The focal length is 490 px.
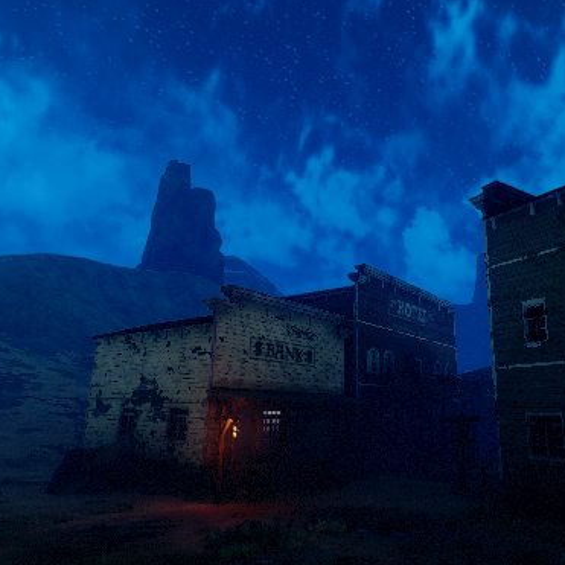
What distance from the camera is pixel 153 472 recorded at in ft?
76.8

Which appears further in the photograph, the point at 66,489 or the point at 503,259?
the point at 66,489

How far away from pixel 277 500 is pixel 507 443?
8.88m

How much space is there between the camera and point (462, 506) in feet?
55.1

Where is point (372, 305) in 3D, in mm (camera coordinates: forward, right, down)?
(33004, 6266, 1587)

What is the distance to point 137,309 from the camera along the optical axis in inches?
3231

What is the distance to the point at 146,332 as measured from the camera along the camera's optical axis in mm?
26076

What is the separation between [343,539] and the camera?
1296cm

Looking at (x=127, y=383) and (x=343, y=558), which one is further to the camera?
(x=127, y=383)

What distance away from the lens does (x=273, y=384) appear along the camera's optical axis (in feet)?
81.3

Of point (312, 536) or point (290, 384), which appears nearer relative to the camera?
point (312, 536)

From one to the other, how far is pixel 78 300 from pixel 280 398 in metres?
54.1

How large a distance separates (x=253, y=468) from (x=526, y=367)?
1155 cm

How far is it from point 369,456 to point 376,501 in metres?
8.34

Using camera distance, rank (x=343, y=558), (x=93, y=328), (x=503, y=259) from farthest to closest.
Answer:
(x=93, y=328)
(x=503, y=259)
(x=343, y=558)

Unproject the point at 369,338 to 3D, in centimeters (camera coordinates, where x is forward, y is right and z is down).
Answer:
(3214, 589, 378)

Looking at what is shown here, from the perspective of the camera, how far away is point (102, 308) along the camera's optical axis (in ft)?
242

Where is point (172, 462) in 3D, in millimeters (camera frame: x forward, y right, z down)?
(22313, -4697, 7913)

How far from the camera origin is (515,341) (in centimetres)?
1729

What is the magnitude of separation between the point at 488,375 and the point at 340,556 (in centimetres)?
3857

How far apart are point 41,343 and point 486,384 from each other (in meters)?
46.8

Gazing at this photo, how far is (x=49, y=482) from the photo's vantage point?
22.2 m

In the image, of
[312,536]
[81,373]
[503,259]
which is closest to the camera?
[312,536]
